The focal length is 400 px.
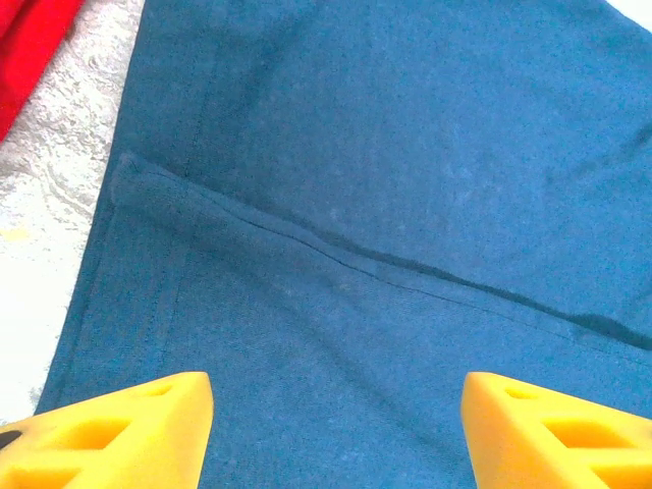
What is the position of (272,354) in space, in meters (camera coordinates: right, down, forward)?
(-0.023, 0.042, 0.155)

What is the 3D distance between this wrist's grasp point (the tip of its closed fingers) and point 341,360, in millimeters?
74

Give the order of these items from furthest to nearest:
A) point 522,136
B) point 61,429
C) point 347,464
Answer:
point 522,136 → point 347,464 → point 61,429

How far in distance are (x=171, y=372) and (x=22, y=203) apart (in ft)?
0.242

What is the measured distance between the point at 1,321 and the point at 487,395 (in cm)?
14.1

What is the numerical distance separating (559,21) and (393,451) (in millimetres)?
249

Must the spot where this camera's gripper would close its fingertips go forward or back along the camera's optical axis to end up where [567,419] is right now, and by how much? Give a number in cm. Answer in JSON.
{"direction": "back", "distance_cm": 2.3}

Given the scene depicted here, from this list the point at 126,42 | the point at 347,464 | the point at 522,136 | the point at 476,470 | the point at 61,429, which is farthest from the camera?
the point at 522,136

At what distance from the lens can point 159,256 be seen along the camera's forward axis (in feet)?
0.464

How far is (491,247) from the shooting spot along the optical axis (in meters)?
0.199

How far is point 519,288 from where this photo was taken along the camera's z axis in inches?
8.04

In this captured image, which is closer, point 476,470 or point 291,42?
point 476,470

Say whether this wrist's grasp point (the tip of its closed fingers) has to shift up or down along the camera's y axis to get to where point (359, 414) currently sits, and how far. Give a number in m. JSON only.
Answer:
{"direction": "down", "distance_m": 0.036}

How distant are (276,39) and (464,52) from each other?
9.8 cm

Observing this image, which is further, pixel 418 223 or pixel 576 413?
pixel 418 223

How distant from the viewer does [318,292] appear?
163 millimetres

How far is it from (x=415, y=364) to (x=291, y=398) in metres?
0.058

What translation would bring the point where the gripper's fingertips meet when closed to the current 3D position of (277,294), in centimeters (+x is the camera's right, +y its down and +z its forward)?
(-2.2, -1.6, 6.4)

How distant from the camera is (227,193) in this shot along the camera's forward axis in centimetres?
15.2

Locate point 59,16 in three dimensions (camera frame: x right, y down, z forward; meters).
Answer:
(-0.087, -0.073, 0.126)

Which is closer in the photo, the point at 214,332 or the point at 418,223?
the point at 214,332

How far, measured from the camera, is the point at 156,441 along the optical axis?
0.222 ft

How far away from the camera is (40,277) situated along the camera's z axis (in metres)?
0.128

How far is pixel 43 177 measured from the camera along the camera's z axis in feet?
0.425

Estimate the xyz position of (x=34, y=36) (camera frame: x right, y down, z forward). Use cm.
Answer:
(-9.2, -6.4, 12.2)

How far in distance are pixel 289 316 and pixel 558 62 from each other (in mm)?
209

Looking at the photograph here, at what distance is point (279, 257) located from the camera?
0.519 feet
